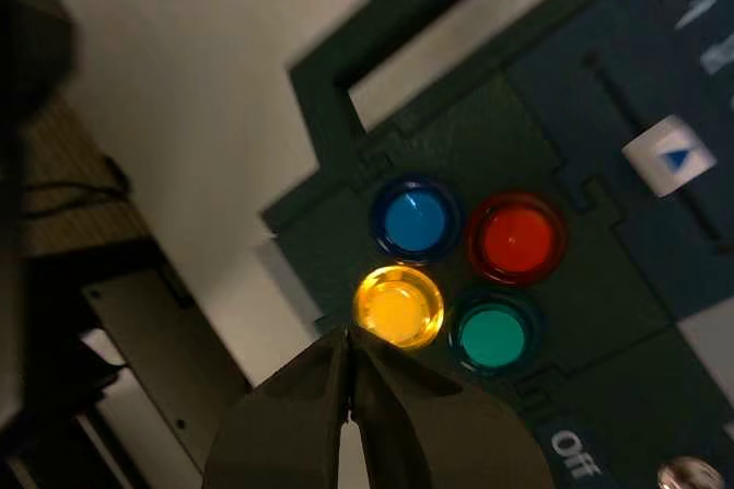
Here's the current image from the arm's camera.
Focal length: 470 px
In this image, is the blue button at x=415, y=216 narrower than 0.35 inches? Nope.
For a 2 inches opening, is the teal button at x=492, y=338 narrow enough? Yep.
